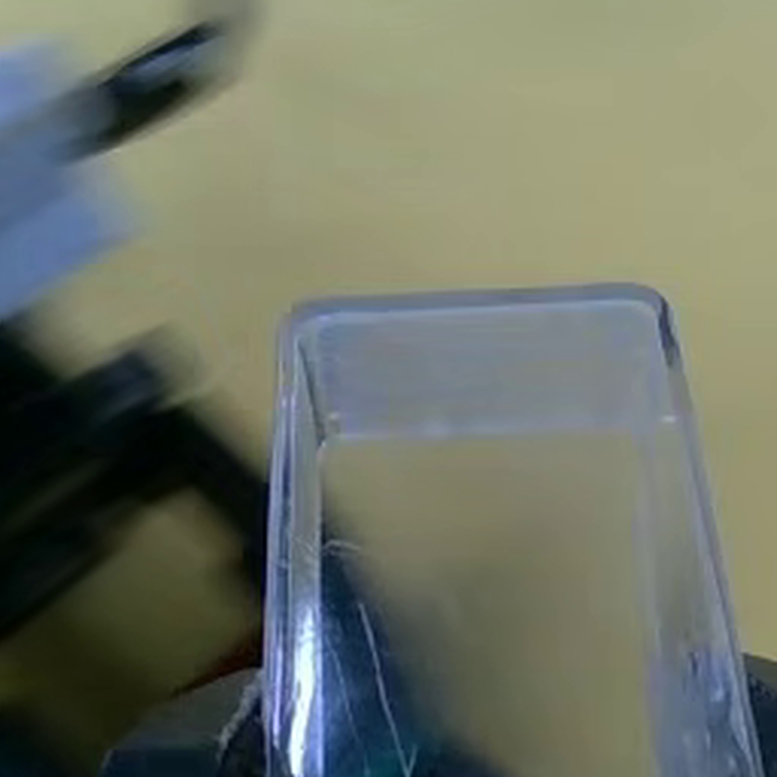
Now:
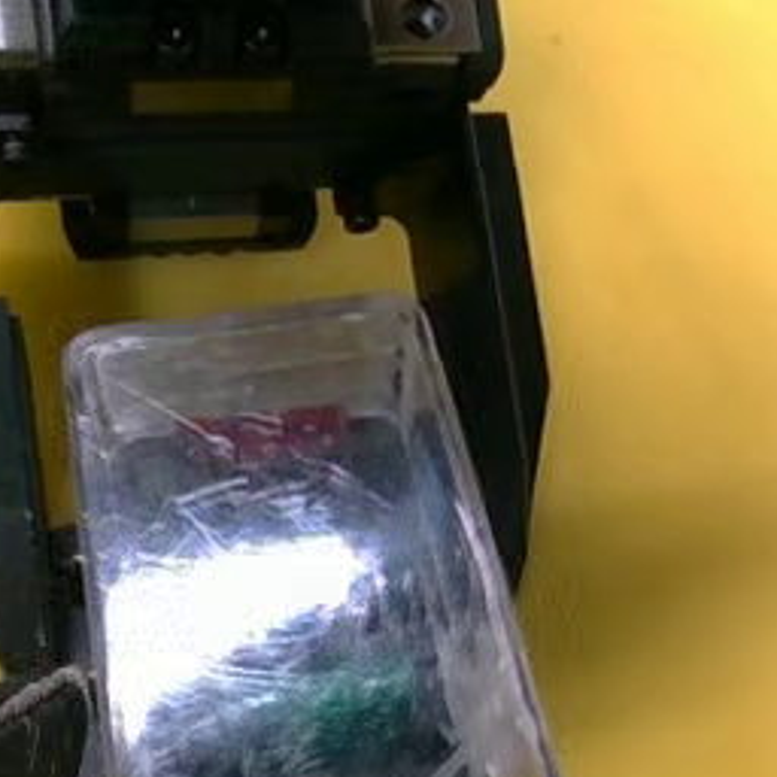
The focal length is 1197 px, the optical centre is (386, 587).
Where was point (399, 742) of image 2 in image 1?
moved
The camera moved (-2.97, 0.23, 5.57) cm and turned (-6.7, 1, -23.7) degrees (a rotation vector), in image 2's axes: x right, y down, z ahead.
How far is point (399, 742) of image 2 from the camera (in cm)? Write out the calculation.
In image 1: it moved, so can't triangulate
Depth by eye ≈ 12.1 cm
